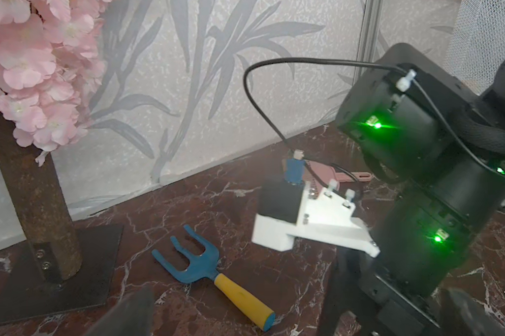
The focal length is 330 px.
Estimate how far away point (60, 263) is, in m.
0.466
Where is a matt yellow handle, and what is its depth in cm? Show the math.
Position in the image: (251, 306)
Edges: (217, 276), (272, 324)
Span in pixels = sqrt((272 - 217)^2 + (324 - 276)^2) = 73 px
Physical span: about 10.2 cm
Depth = focal length * physical span / span in pixels = 330 * 10.2 / 73 = 46.1 cm
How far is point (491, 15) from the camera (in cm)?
65.8
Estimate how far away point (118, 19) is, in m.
0.545
